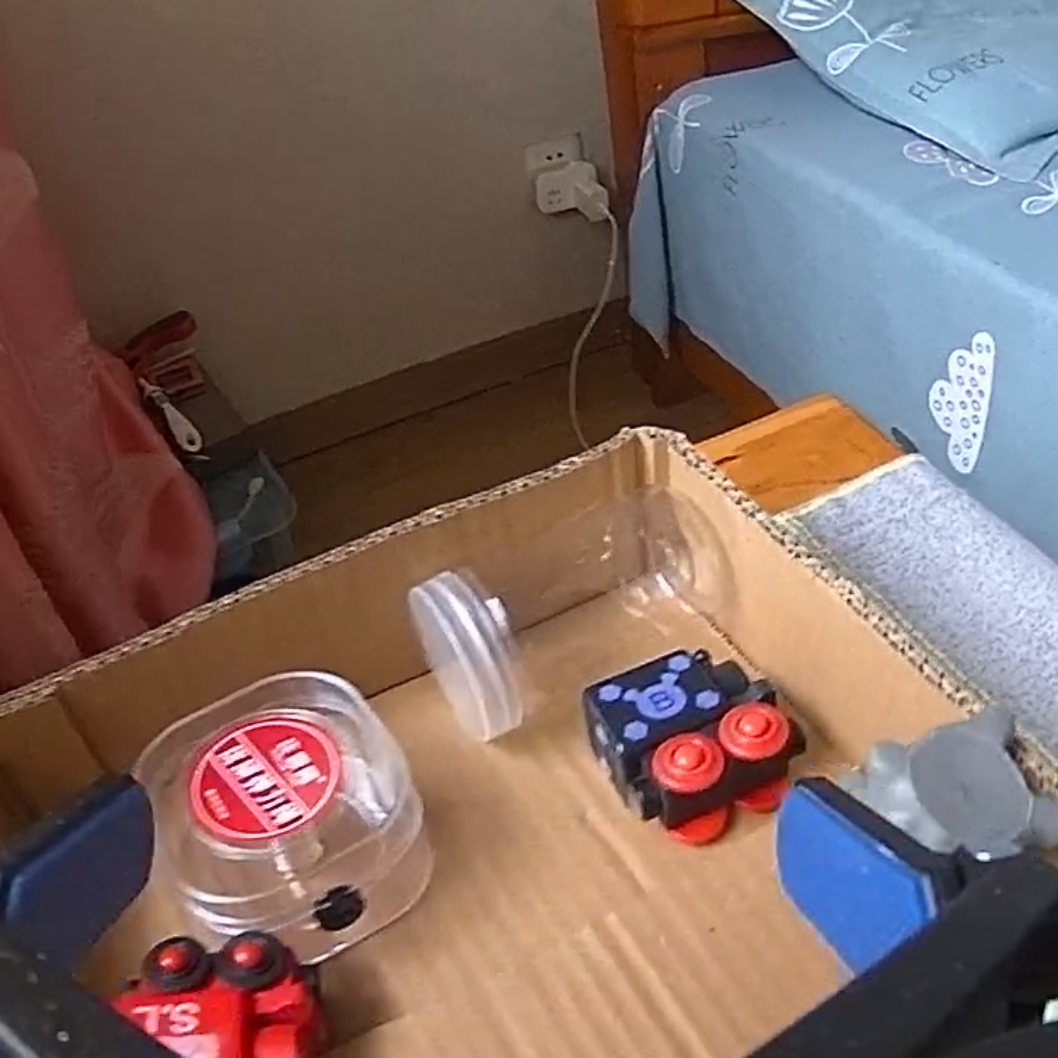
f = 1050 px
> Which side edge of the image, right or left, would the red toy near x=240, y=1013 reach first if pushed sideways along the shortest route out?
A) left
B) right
A)
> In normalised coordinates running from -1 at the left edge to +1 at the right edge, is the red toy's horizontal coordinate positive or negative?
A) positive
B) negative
B)
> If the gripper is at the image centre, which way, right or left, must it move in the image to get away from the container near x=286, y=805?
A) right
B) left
A)
